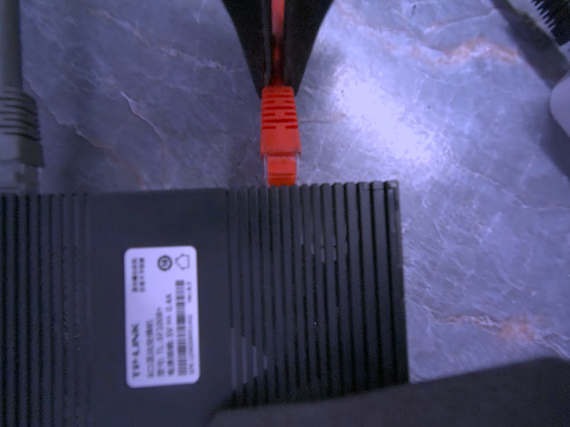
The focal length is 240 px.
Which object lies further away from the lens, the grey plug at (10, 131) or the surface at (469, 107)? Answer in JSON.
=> {"value": "surface at (469, 107)"}
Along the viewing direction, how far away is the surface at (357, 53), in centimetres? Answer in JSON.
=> {"value_cm": 10.4}
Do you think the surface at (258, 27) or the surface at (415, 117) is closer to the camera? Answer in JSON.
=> {"value": "surface at (258, 27)"}
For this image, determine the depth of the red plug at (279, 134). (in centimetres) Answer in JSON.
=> {"value_cm": 7.5}
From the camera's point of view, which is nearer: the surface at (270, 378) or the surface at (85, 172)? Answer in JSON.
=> {"value": "surface at (270, 378)"}
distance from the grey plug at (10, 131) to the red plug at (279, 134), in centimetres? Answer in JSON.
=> {"value_cm": 8.3}
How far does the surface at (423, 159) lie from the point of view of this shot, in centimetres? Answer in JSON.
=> {"value_cm": 10.3}
